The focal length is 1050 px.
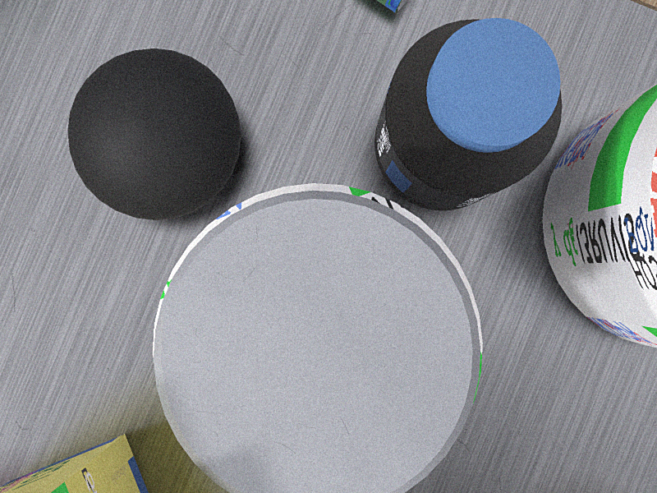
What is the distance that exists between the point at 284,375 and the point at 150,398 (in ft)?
0.46

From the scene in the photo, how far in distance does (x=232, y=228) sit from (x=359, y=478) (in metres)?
0.06

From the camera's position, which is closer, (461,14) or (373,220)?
(373,220)

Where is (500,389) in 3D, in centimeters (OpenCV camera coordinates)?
(5.8, 4.8, 35.8)

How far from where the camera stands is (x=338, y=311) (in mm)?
229

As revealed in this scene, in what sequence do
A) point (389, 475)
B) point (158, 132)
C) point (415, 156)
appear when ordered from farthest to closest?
point (158, 132)
point (415, 156)
point (389, 475)

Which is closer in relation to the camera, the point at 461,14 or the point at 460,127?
the point at 460,127

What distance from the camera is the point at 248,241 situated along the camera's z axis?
0.23 metres

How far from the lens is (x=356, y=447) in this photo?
22.8 cm

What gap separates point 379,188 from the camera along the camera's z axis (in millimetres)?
359

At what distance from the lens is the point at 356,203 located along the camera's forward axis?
0.23m

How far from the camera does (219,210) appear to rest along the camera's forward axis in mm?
359

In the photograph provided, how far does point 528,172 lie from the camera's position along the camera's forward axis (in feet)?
0.92

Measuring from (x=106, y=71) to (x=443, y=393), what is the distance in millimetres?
152

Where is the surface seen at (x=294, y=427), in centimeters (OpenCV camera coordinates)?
(-0.7, 3.9, 22.9)

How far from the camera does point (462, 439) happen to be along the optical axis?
0.36m

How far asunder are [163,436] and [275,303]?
0.14 meters
